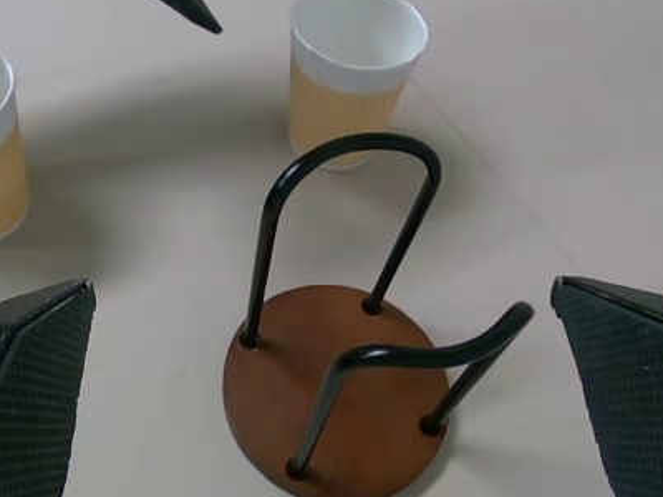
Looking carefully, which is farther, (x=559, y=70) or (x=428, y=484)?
(x=559, y=70)

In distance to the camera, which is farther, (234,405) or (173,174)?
(173,174)

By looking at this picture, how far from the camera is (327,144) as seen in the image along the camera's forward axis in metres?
0.230

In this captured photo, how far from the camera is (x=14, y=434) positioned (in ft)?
0.222

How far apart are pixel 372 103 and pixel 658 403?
28.3 centimetres

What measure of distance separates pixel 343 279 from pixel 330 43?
0.428ft

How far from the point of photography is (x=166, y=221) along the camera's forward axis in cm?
34.6

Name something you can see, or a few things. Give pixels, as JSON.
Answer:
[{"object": "holder", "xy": [337, 398]}]

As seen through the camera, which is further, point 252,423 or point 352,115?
point 352,115

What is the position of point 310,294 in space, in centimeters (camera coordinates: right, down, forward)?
(-1.1, 2.3, 33.2)

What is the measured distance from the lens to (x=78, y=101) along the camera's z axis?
1.248ft

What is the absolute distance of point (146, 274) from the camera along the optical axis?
0.325m

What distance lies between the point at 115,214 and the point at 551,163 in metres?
0.270

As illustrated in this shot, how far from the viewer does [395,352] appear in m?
0.191

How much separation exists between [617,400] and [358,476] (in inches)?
8.25

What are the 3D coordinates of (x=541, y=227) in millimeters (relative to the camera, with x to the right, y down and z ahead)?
(120, -12, 394)

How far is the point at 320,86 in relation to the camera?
0.340m

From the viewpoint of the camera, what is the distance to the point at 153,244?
33.6 cm
